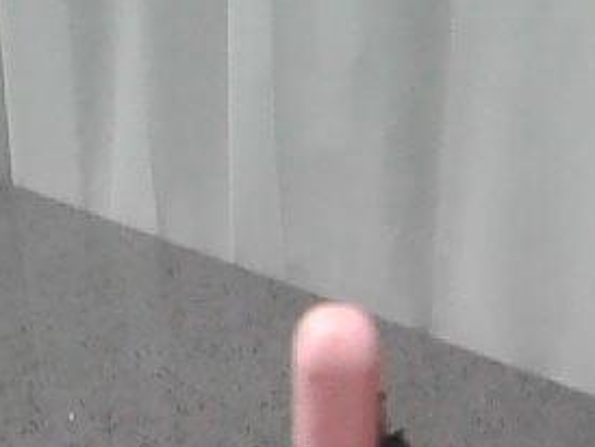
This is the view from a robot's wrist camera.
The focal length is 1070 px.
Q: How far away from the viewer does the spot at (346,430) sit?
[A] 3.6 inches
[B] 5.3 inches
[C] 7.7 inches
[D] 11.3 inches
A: [A]
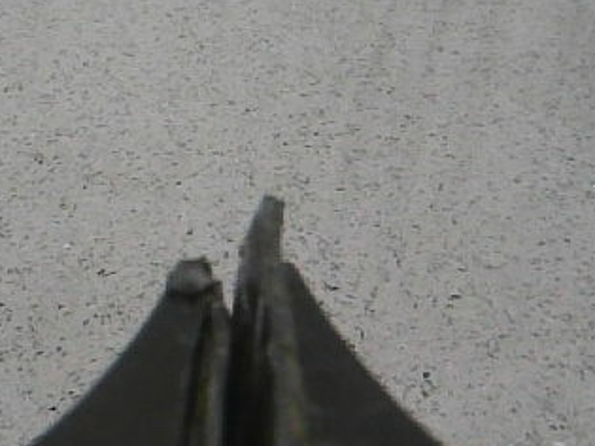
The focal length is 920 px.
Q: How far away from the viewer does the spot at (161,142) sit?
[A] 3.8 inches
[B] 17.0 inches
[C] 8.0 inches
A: [B]
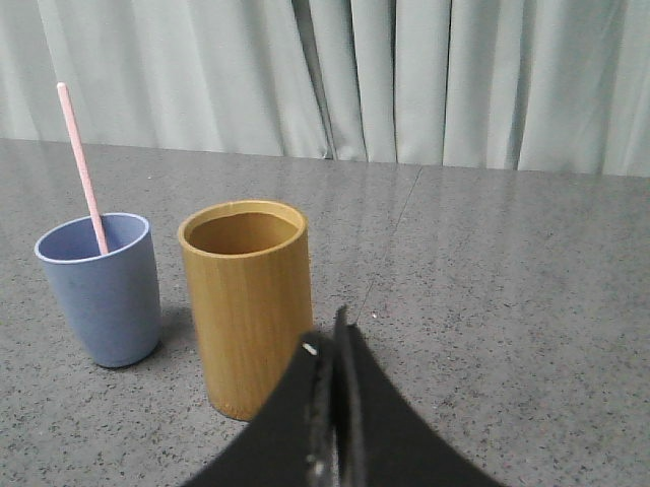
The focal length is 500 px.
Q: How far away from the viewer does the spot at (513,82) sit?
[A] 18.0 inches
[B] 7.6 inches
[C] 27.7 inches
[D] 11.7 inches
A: [C]
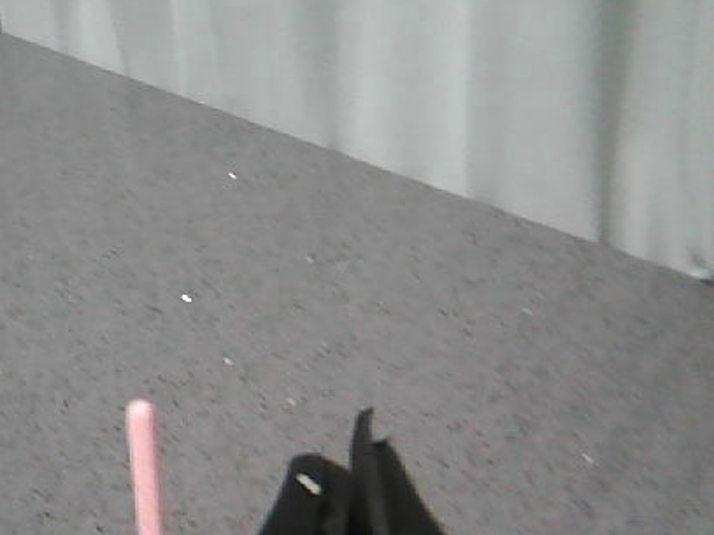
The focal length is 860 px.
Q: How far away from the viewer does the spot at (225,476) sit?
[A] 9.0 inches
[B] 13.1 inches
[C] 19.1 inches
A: [C]
